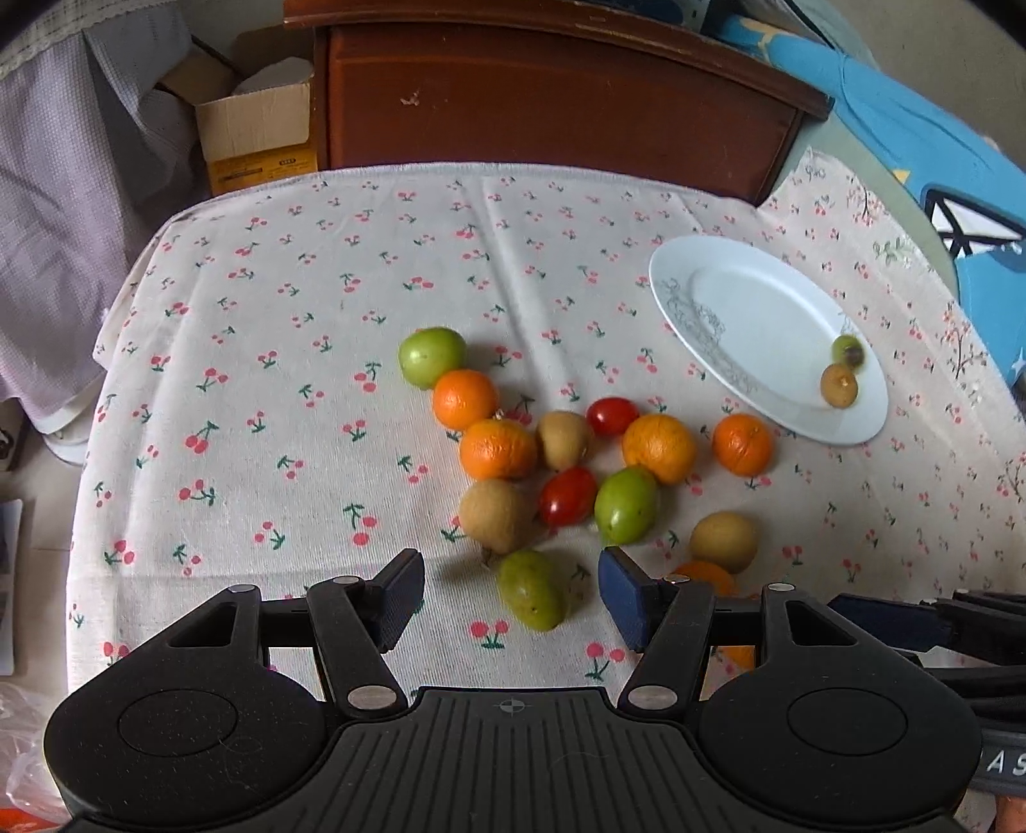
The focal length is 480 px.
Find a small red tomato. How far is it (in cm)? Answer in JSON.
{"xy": [568, 496], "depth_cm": 18.7}
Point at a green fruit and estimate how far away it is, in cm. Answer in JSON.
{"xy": [436, 351], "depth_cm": 20.9}
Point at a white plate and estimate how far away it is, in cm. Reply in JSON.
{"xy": [753, 319], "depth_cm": 30.5}
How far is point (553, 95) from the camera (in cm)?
31.0
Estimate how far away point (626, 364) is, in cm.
25.9
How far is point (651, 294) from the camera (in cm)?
30.3
